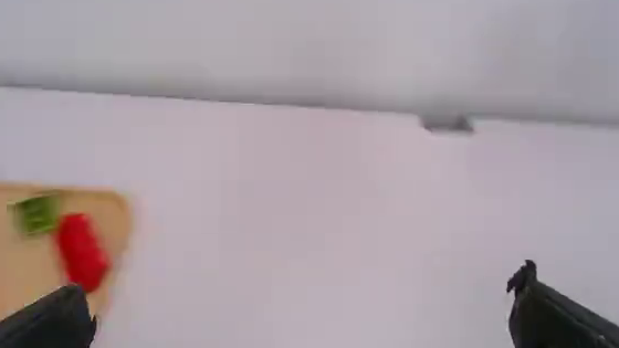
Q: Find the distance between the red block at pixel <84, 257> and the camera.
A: about 13.9 in
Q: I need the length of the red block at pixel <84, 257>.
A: about 2.7 in
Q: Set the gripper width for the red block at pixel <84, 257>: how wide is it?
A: about 1.2 in
